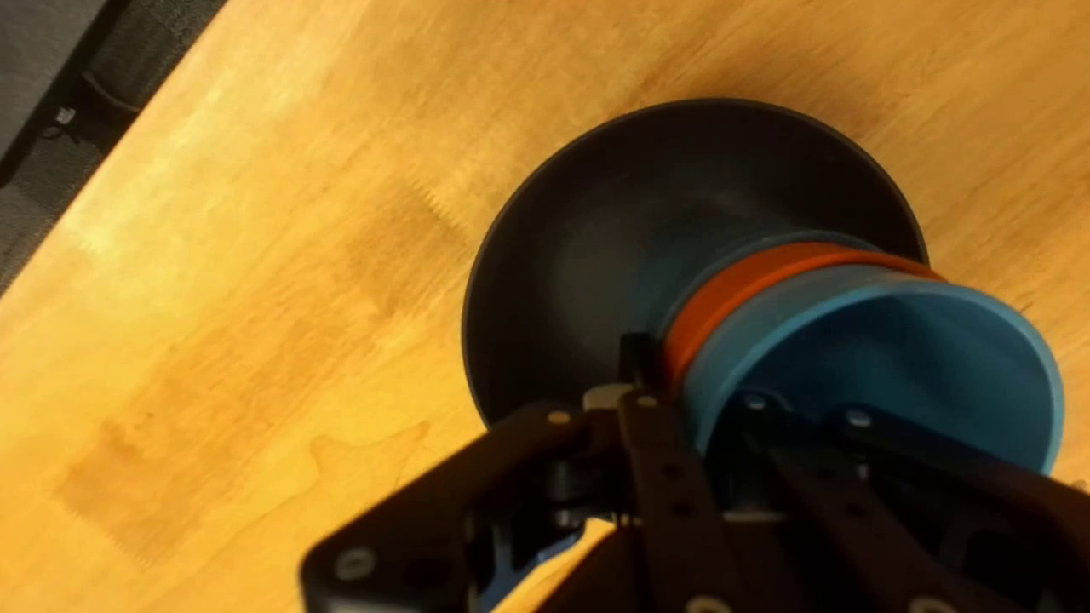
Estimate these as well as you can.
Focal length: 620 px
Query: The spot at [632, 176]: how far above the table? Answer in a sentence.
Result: Its height is 1.3 inches.
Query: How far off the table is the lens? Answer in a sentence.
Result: The camera is at 10.9 inches.
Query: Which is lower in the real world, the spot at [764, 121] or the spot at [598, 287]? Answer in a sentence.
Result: It's the spot at [598, 287].
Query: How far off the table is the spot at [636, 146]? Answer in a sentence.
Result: It's 1.8 inches up.
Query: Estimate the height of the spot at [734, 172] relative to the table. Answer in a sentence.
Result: Its height is 1.6 inches.
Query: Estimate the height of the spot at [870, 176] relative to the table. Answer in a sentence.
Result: Its height is 2.5 inches.
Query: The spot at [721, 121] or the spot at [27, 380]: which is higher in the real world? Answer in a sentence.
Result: The spot at [721, 121] is higher.
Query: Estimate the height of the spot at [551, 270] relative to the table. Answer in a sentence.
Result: It's 1.1 inches up.
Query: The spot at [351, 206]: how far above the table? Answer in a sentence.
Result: It's 0.0 inches up.
